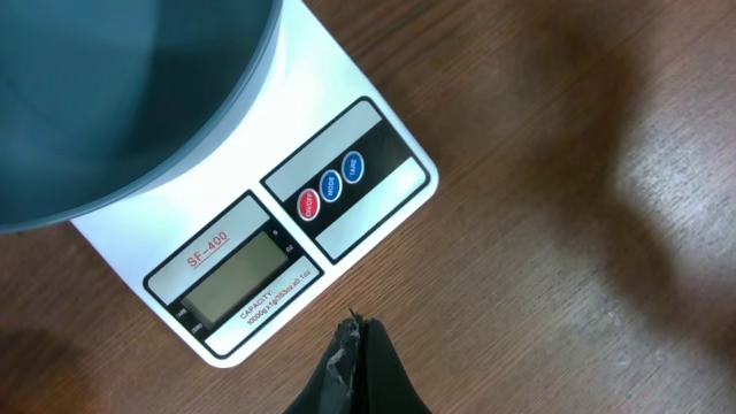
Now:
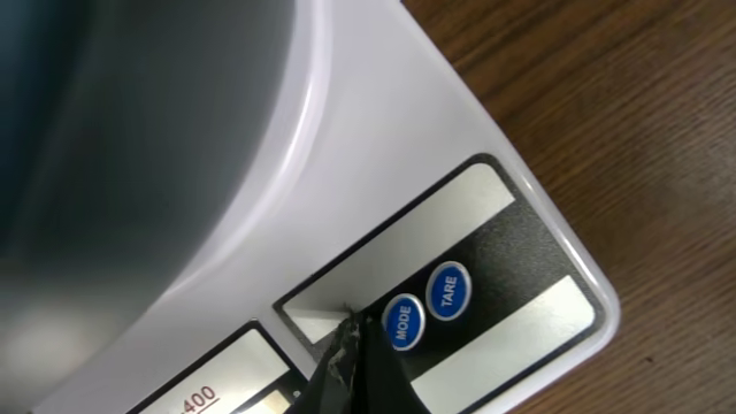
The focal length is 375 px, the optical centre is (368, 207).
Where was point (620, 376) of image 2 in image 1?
[448, 217]
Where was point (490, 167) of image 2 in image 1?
[368, 103]
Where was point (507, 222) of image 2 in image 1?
[379, 130]
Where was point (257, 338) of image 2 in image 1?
[251, 201]
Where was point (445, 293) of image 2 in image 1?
[351, 168]
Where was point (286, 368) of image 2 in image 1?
[268, 217]
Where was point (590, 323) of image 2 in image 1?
[424, 180]
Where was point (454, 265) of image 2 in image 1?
[355, 152]
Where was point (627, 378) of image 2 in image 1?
[452, 218]
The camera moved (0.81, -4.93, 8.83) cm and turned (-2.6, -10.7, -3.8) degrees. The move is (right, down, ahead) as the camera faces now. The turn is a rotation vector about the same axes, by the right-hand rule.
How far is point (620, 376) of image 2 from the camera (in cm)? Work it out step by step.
Same point in image 1: (448, 217)
Lens distortion: small
Corrected for the turn = (448, 217) rotated by (2.6, 10.7, 3.8) degrees = (525, 208)
Shift in y = 208 - 376 = -168 px
Pixels from centre = 208 - 207 = 1 px
Depth = (focal length * move down - pixels from centre * move ahead) / shift = (375 * (-4.93) - 1 * 8.83) / (-168) = (-1848.75 - 8.83) / (-168) = -1857.58 / (-168) = 11.1 cm
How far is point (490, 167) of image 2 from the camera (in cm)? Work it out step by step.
Same point in image 1: (368, 103)
Lens distortion: small
Corrected for the turn = (368, 103) rotated by (2.6, 10.7, 3.8) degrees = (447, 85)
Shift in y = 85 - 167 = -82 px
Pixels from centre = 85 - 207 = -122 px
Depth = (focal length * move down - pixels from centre * move ahead) / shift = (375 * (-4.93) - (-122) * 8.83) / (-82) = (-1848.75 - (-1077.26)) / (-82) = -771.49 / (-82) = 9.4 cm
